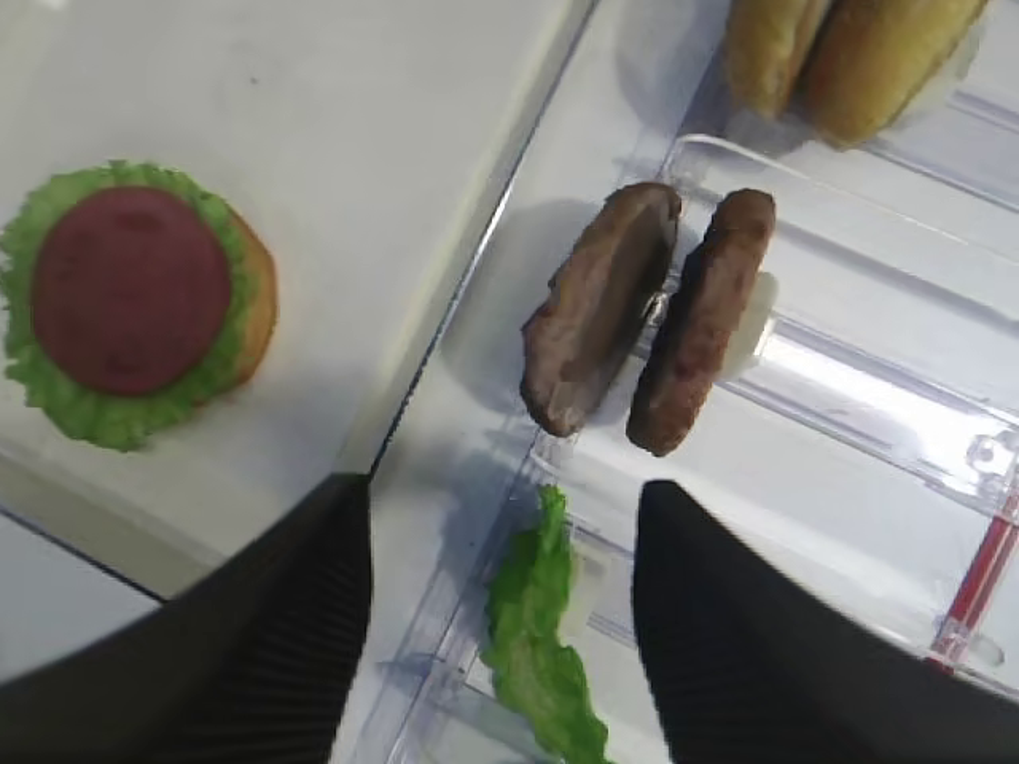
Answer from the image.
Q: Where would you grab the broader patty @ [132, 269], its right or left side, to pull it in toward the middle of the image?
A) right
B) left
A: A) right
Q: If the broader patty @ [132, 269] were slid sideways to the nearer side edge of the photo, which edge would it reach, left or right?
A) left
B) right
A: A) left
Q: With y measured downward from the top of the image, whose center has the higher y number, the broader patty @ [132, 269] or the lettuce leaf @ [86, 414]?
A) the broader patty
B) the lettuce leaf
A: B) the lettuce leaf
